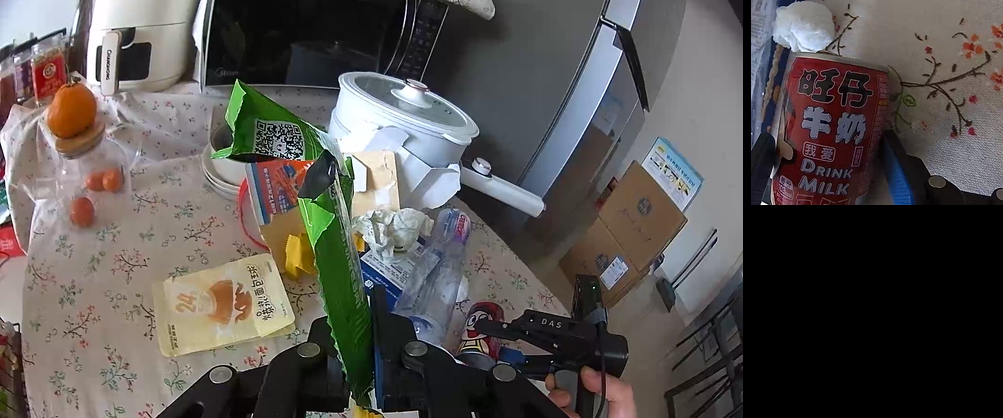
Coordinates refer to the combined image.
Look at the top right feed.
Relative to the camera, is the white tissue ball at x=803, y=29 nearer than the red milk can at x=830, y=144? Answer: no
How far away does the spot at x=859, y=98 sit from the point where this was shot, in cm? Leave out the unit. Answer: 10
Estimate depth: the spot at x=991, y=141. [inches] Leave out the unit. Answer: 4
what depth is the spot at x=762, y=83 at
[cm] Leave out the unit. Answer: 17
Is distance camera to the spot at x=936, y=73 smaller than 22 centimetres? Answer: yes
